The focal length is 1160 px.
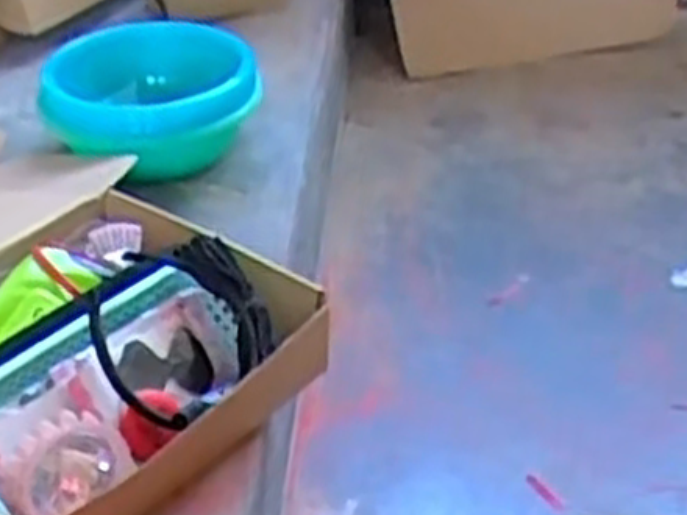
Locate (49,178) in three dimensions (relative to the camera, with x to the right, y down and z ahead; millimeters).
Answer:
(-295, -79, 1140)

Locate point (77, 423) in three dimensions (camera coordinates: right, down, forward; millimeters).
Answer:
(-185, 116, 791)

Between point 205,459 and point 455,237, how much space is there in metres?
0.735

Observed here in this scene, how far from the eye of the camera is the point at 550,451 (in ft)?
3.876

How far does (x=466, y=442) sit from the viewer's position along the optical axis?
1.198 metres

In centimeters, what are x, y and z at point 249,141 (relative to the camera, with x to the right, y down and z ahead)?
(-10.7, -13.1, 130.7)

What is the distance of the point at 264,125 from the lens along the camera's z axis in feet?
4.379

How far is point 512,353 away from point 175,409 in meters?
0.560

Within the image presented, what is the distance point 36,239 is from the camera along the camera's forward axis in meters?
1.004

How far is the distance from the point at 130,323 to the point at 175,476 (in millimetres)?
121

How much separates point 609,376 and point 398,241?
38.9 centimetres

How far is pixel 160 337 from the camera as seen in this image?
0.895m

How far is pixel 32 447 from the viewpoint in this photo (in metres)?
0.775

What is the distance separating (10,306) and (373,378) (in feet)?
1.522

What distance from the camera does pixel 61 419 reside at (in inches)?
31.22

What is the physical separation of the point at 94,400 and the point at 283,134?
0.591 metres

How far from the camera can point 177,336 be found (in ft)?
2.994

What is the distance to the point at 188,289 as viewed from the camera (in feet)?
3.006
